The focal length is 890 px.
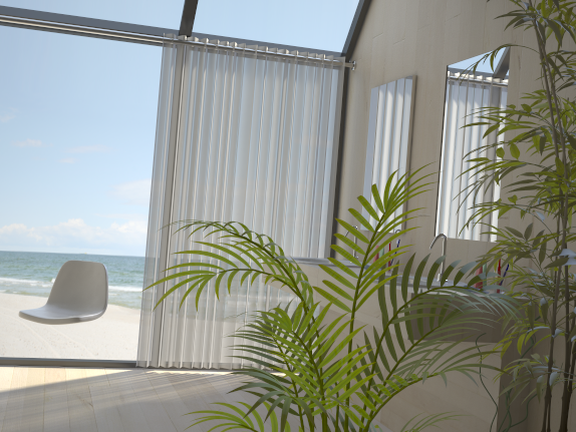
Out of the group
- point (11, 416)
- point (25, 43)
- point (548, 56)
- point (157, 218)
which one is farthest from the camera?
point (25, 43)

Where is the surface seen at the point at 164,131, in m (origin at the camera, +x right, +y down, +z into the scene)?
(-0.76, -0.52, 5.53)

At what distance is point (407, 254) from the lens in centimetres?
473

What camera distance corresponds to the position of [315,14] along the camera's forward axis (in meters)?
15.9

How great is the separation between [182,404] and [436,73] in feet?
7.14

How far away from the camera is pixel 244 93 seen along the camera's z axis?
18.7 feet

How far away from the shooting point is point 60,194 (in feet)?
50.8

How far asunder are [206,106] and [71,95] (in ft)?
34.3

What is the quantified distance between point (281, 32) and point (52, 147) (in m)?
4.47

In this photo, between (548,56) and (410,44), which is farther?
(410,44)

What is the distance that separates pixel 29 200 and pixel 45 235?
0.64m

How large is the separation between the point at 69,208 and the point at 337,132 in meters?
10.5

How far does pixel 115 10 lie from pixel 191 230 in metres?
10.9

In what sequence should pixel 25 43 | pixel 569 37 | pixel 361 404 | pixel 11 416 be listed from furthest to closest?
pixel 25 43
pixel 361 404
pixel 11 416
pixel 569 37

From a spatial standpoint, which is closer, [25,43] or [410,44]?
[410,44]

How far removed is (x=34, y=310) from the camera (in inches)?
198

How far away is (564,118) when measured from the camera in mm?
2330

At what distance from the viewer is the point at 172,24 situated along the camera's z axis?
15.7m

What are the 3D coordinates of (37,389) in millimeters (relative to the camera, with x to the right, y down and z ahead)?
(-1333, 925, 4829)

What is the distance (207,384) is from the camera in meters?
5.29

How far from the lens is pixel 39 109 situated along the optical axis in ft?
50.4

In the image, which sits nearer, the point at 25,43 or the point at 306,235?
the point at 306,235

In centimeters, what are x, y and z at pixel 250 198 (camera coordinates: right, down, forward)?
(-24, -11, 569)
